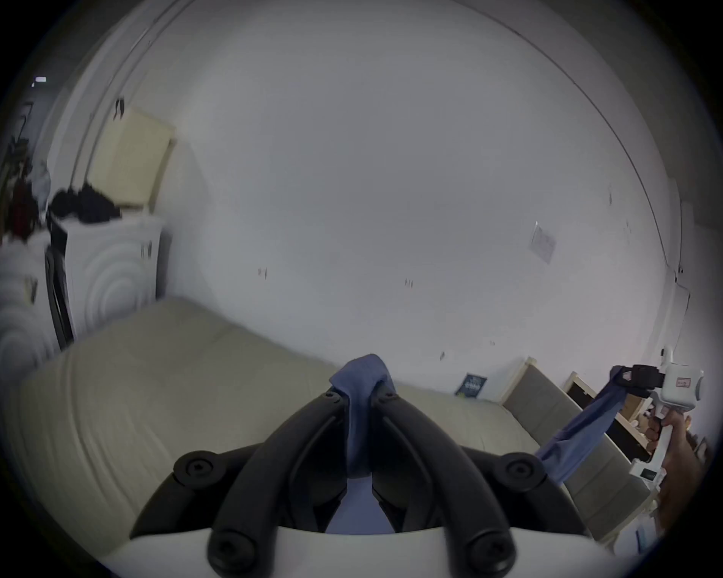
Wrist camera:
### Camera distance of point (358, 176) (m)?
Point (358, 176) lies at roughly 0.856 metres from the camera.

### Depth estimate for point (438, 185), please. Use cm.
The estimated depth of point (438, 185) from the camera is 86.0 centimetres.

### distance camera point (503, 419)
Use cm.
The range from the camera to point (503, 419) is 90.0 centimetres.

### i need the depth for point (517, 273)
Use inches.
Measured from the camera, point (517, 273) is 37.2 inches away.

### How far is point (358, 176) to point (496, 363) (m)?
From point (358, 176) to point (496, 363) it is 1.236 metres.

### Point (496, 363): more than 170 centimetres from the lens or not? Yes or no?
no

